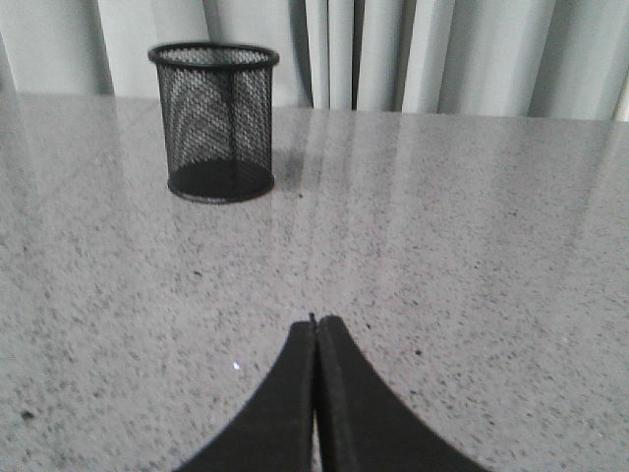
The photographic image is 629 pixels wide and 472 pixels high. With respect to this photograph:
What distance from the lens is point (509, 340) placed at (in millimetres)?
230

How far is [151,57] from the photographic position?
1.037 ft

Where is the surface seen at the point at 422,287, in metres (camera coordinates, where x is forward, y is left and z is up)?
(0.266, -0.057, -0.034)

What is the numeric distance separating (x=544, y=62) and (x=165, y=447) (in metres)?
0.62

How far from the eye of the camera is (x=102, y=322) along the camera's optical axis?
0.23 meters

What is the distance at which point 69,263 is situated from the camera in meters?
0.27

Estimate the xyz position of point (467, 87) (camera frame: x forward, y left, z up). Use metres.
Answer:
(0.621, -0.192, 0.178)

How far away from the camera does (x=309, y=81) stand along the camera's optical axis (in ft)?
2.00

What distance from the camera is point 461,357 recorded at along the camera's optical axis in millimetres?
219

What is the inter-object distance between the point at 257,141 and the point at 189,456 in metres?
0.23

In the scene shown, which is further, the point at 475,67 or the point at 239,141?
the point at 475,67

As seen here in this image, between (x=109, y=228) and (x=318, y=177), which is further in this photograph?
(x=318, y=177)

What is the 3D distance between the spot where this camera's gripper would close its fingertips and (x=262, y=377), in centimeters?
9.5

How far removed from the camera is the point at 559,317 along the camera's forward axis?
248 mm

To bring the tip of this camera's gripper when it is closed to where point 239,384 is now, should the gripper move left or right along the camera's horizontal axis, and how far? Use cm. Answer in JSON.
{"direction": "left", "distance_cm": 3.3}

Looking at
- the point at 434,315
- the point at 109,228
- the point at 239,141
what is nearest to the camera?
the point at 434,315

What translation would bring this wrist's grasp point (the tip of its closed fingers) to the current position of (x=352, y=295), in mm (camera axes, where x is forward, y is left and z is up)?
(140, -18, -5)

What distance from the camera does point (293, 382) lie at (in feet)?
0.28

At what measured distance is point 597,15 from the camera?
56.2 cm

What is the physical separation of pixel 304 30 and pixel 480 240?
381mm

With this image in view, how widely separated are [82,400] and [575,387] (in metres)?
0.20

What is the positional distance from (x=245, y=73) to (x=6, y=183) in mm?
201

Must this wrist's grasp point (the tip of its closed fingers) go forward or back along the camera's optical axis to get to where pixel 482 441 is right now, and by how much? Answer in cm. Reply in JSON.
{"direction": "forward", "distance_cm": 6.4}

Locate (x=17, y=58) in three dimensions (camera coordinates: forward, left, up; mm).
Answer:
(578, 359, 199)

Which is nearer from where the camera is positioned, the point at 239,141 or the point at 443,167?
the point at 239,141

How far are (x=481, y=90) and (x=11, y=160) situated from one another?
20.47 inches

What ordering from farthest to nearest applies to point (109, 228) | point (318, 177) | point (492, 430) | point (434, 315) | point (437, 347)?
point (318, 177) → point (109, 228) → point (434, 315) → point (437, 347) → point (492, 430)
